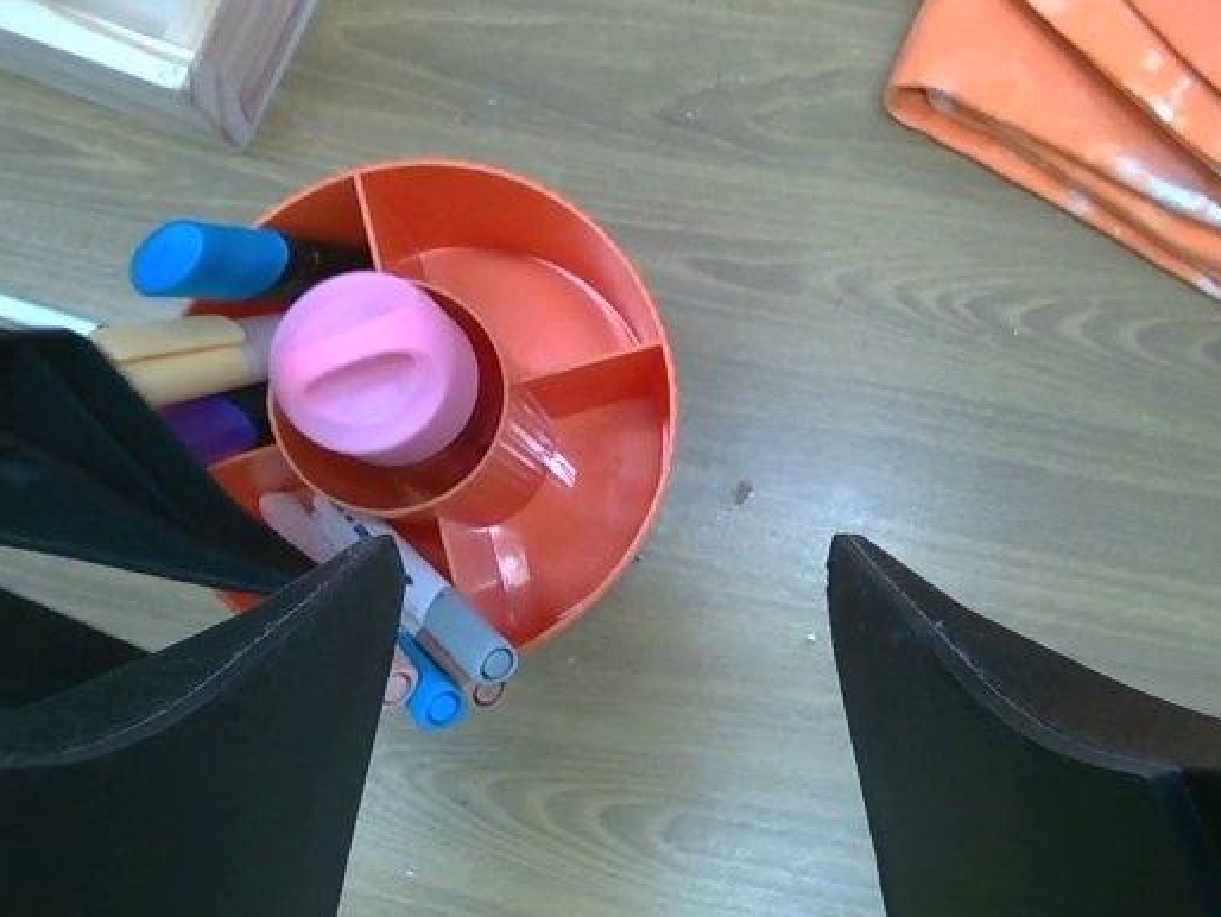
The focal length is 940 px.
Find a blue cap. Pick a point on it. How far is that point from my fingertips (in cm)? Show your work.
Where the fingertips would meet: at (609, 558), depth: about 14.9 cm
Blue cap: at (191, 257), depth: about 23.1 cm
Forward = object depth - fingertip depth = 23.1 - 14.9 = 8.2 cm
Right of the fingertips: about -10.8 cm
Down from the fingertips: about -6.4 cm
Straight-line distance = sqrt(forward^2 + right^2 + down^2) = sqrt(8.2^2 + (-10.8)^2 + (-6.4)^2) = 15.0 cm
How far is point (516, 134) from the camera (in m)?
0.374
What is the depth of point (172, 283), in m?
0.232
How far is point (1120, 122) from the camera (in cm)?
34.8
